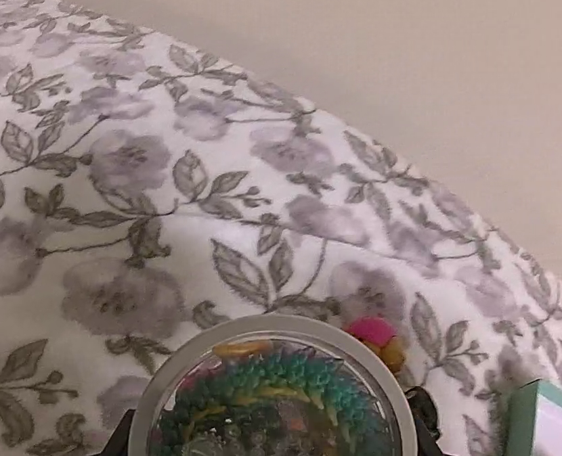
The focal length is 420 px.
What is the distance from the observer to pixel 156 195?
0.942 feet

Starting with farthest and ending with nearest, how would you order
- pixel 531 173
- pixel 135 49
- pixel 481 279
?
pixel 135 49 → pixel 531 173 → pixel 481 279

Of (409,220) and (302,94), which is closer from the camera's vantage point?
(409,220)

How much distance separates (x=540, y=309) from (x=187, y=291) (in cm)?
33.6

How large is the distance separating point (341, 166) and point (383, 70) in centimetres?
11.4

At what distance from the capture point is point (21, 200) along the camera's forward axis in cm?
25.0

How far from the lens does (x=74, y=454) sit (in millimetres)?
167

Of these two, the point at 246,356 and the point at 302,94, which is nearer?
the point at 246,356

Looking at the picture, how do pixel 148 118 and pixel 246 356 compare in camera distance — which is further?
pixel 148 118

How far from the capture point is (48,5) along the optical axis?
0.439 m

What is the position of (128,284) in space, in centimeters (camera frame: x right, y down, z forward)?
(-9.2, 3.2, 23.8)

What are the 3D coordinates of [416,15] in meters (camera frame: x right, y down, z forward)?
(0.125, -0.205, 0.342)

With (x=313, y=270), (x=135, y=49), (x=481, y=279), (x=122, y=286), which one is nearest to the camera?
(x=122, y=286)

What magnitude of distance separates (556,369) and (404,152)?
26.3 cm

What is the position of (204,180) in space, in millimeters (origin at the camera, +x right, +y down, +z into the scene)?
(-57, -36, 310)

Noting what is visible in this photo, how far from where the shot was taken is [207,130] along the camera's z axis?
1.139 ft

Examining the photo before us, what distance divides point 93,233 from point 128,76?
0.194m

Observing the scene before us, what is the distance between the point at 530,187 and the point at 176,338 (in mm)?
370

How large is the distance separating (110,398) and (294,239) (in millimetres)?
164

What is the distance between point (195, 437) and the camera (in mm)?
89

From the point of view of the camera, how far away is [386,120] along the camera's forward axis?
0.411 meters

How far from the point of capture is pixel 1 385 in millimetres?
174

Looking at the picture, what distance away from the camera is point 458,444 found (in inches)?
9.35
